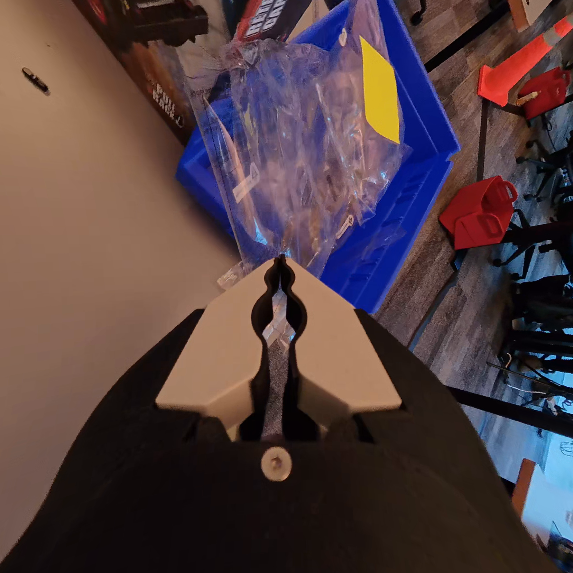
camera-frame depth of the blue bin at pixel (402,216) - 13 in
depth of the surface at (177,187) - 10 in
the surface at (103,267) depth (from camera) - 9 in
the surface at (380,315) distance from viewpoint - 59 in
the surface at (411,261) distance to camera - 66 in
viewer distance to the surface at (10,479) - 7 in
